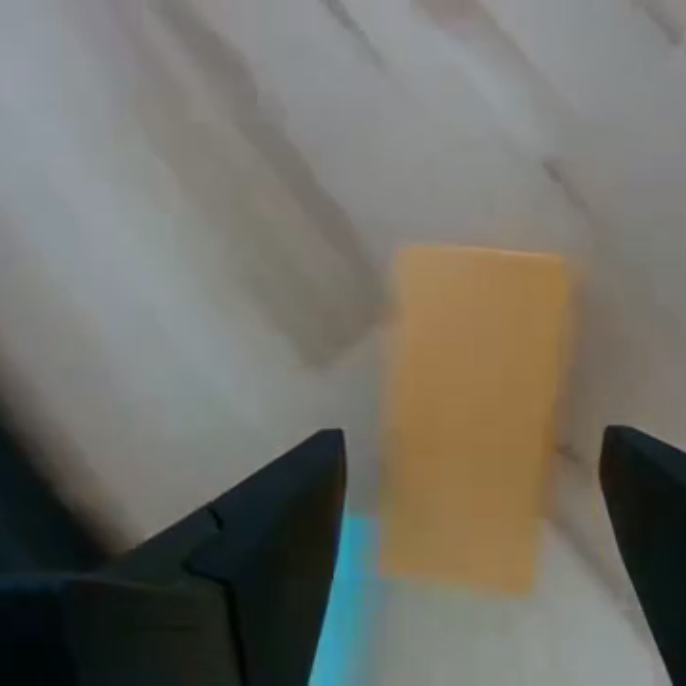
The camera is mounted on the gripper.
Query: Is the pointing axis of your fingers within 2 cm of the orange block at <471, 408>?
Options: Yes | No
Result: Yes
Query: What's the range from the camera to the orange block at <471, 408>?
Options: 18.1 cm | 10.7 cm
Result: 10.7 cm
